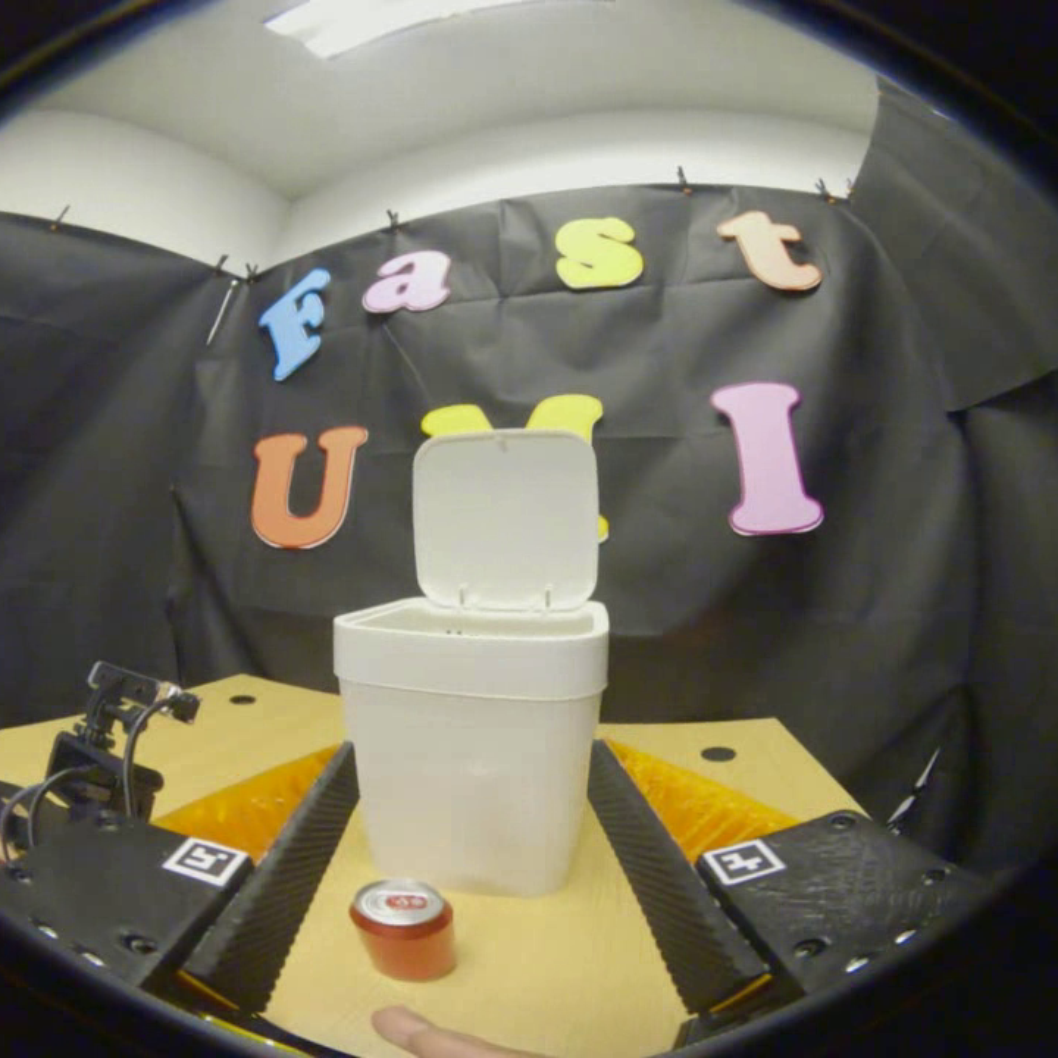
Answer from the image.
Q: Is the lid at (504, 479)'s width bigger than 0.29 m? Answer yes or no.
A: No
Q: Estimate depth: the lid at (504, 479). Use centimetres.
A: About 47.5 cm
